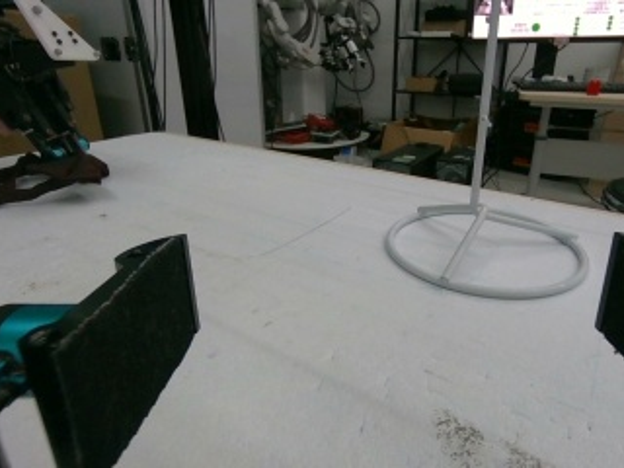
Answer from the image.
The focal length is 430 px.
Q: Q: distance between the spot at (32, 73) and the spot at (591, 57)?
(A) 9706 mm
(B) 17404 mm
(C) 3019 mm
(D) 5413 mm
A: (C) 3019 mm
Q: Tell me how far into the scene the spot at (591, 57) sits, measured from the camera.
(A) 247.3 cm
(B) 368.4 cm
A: (A) 247.3 cm
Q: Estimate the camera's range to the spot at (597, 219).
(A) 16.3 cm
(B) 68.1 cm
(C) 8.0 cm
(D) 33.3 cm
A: (D) 33.3 cm
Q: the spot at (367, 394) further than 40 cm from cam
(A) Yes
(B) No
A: (B) No
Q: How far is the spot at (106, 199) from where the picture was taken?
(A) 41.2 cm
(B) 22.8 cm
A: (A) 41.2 cm
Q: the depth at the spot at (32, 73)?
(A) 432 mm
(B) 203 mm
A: (A) 432 mm
